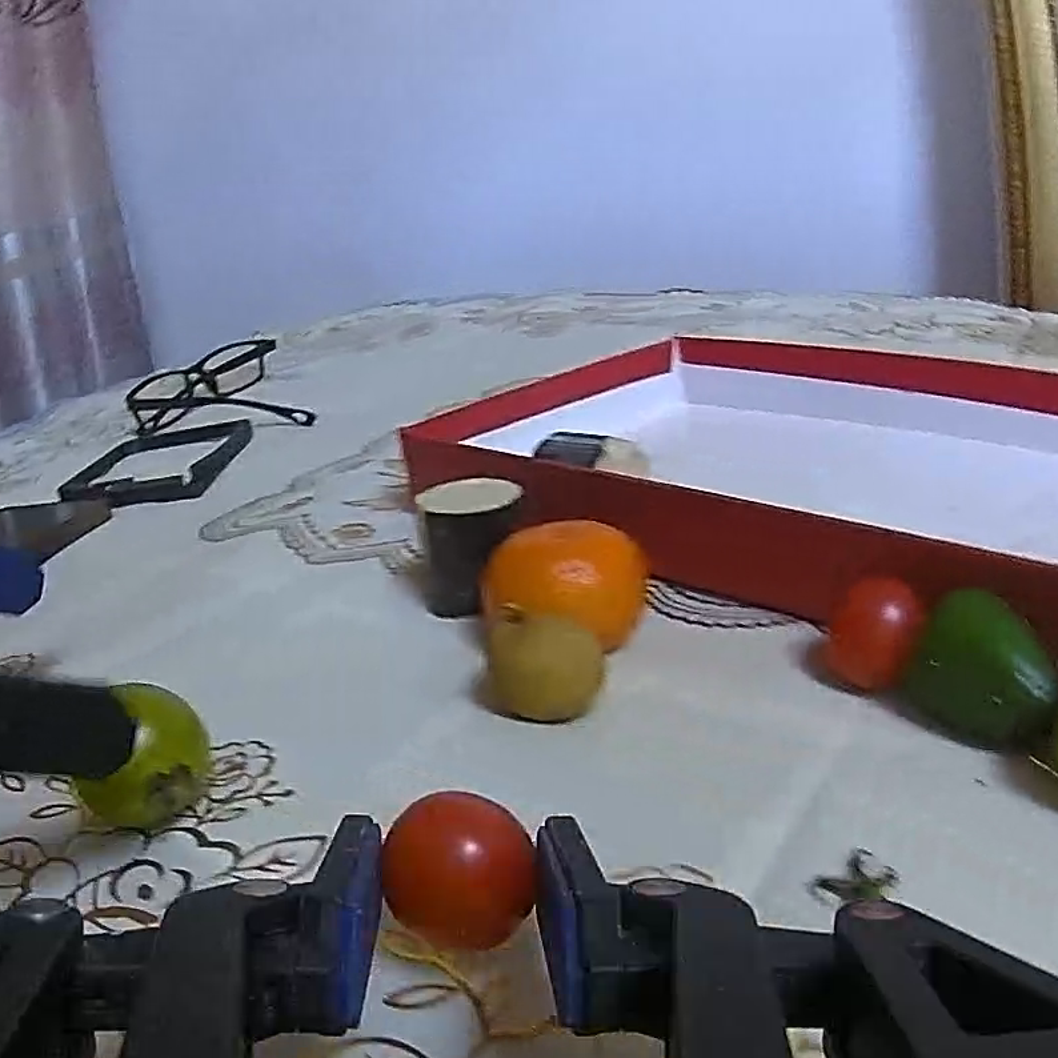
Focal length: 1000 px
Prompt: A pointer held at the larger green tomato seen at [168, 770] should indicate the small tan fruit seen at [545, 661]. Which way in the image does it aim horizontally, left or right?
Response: right

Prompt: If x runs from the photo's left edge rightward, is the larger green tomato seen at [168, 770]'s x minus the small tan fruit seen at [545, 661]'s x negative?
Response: yes

